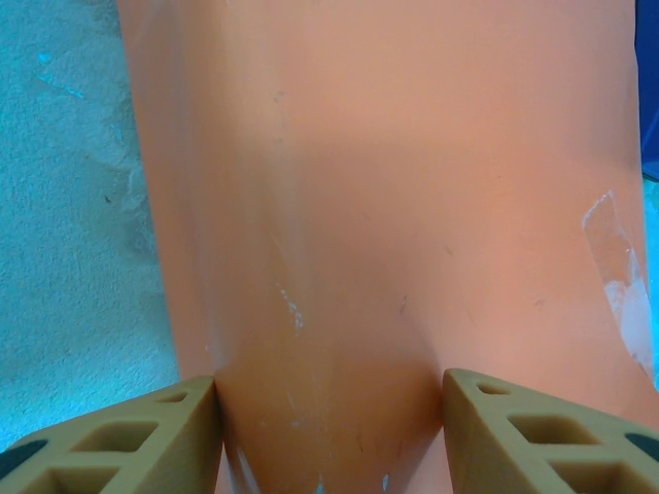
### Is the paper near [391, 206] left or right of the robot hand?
right

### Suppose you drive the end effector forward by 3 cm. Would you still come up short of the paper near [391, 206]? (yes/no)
no

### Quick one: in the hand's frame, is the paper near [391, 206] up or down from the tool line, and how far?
4.0 cm up

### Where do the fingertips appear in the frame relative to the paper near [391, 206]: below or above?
below

